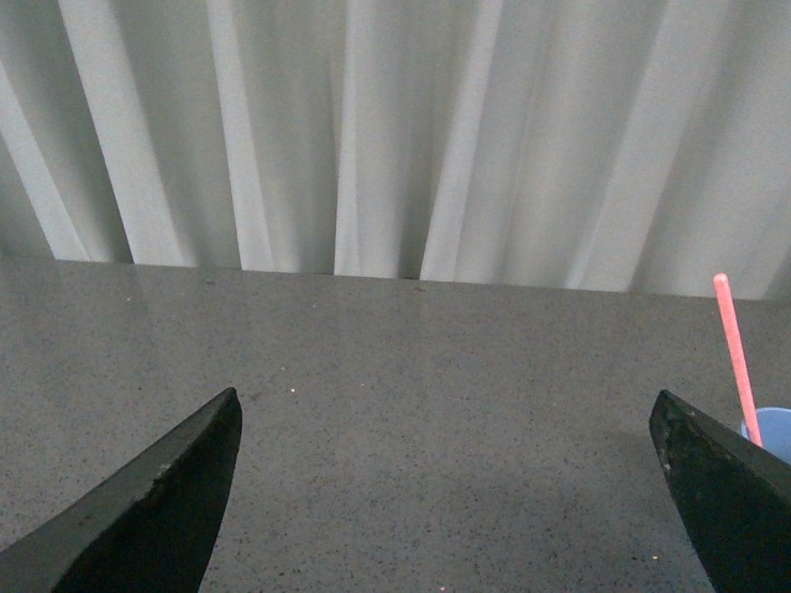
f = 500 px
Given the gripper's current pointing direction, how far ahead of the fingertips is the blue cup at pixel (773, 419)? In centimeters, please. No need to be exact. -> 17 cm
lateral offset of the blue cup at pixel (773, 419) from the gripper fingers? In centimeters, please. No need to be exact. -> right: 25 cm
